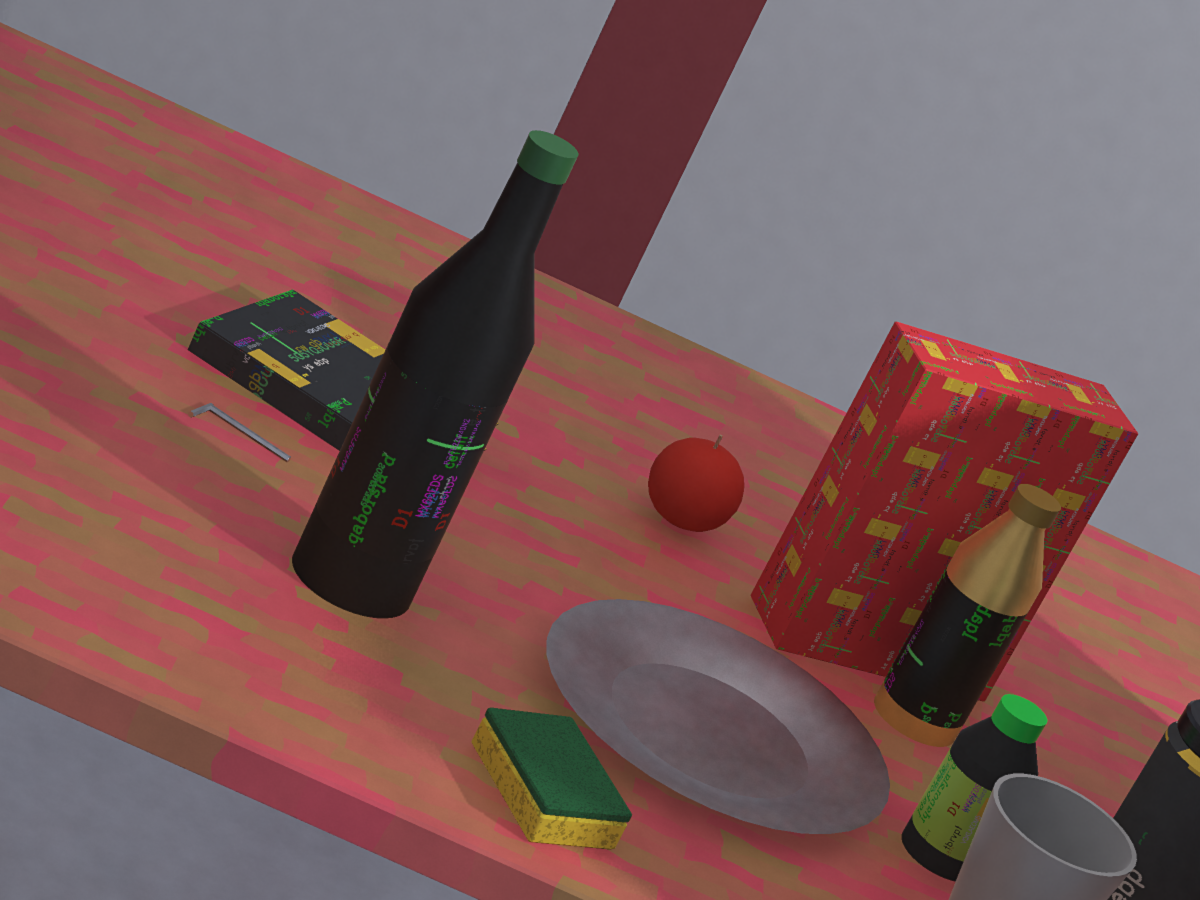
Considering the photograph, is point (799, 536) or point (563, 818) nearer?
point (563, 818)

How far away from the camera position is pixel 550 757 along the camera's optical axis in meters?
1.756

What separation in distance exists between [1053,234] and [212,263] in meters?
2.291

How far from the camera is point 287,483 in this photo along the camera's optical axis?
1960 millimetres

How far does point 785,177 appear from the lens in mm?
4333

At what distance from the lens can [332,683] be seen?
1.778 m

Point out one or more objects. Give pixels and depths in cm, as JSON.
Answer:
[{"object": "plate", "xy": [718, 716], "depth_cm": 192.8}, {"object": "sponge", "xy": [551, 779], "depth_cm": 173.6}]

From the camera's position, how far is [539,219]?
177.5 cm

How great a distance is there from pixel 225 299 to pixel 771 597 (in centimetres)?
42.2

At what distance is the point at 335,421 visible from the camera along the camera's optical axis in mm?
2023

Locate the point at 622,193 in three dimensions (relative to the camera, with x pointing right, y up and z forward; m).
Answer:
(0.023, 0.257, 3.182)

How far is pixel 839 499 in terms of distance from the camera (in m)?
2.019

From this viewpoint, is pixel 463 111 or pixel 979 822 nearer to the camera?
pixel 979 822

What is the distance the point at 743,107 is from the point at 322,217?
2.028 m

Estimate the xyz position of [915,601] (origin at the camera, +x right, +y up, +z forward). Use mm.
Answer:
(204, -98, 2053)

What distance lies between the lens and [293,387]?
203.1 cm

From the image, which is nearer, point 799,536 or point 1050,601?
point 799,536

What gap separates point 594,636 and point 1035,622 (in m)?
0.452
